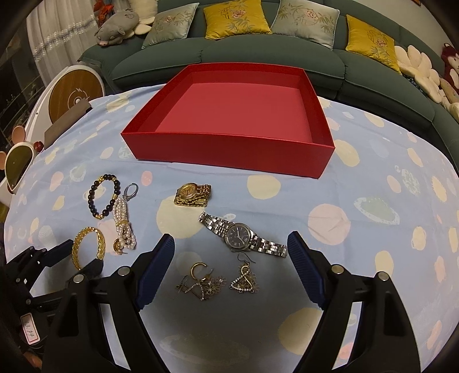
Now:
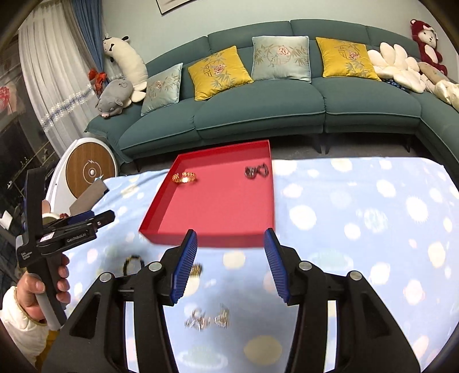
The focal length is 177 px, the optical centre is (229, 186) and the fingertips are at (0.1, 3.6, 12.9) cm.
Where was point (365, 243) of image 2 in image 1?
[406, 200]
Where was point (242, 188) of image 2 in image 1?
[271, 105]
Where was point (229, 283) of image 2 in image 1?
[258, 221]
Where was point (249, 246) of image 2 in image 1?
[283, 172]
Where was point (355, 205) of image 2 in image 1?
[392, 160]
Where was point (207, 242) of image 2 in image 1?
[223, 157]
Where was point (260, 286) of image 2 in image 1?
[306, 230]
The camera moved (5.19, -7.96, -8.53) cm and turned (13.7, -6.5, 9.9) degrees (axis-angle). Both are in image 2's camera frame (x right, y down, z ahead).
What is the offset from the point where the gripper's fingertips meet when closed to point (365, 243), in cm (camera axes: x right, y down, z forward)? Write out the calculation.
Same point in image 1: (406, 200)
Lens distortion: too large to triangulate
Estimated depth: about 20.3 cm
Right of the camera: about 21.0 cm
Down from the camera: about 8.8 cm
From the fingertips = (right, down, depth) - fingertips = (21.0, 8.8, 20.3) - (0.1, 3.6, 12.9) = (20.9, 5.2, 7.4) cm
Is that point where the fingertips would close? no
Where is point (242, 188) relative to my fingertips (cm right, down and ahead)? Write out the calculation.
Same point in image 1: (271, 105)
Lens distortion: too large to triangulate
Estimated depth: about 37.1 cm
Right of the camera = (x - centre x) * depth / focal length = (242 - 229) * 37.1 / 177 = 2.7 cm
Down from the camera = (y - centre y) * depth / focal length = (188 - 186) * 37.1 / 177 = 0.4 cm
From the fingertips = (right, down, depth) - fingertips = (2.7, 0.4, 37.1) - (0.1, 3.6, 12.9) = (2.6, -3.2, 24.2) cm
Is that point where the fingertips would close? no
